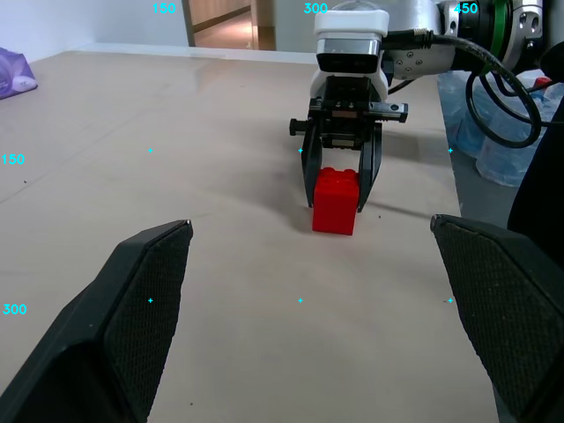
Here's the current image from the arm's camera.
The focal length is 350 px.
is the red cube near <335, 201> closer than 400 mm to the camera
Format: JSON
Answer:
{"value": true}
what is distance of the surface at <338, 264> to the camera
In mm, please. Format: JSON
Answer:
{"value_mm": 240}
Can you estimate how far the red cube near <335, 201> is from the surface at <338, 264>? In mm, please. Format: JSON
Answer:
{"value_mm": 44}
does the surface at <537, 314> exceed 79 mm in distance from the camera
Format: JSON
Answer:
{"value": false}
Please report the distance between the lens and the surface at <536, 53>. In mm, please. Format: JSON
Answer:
{"value_mm": 291}
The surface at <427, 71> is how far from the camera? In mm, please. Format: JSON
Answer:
{"value_mm": 321}
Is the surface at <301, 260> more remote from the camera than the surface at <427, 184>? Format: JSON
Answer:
{"value": false}
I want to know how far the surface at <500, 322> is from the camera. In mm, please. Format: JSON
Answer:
{"value_mm": 71}
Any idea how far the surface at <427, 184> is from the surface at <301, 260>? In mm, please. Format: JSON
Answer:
{"value_mm": 153}
